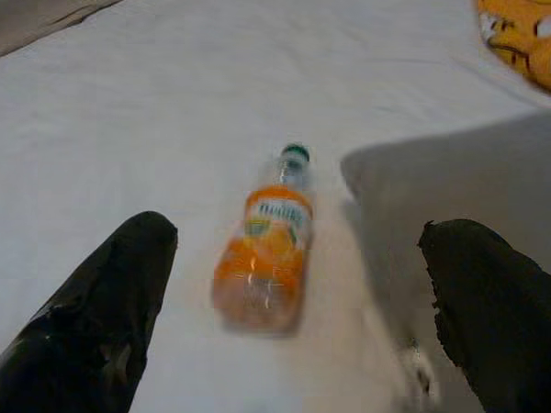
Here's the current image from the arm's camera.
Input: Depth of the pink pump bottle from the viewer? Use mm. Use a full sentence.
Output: I'd need a view that shows the pink pump bottle, and this one doesn't.
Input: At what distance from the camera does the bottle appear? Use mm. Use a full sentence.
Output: The camera sees the bottle at a depth of 227 mm.
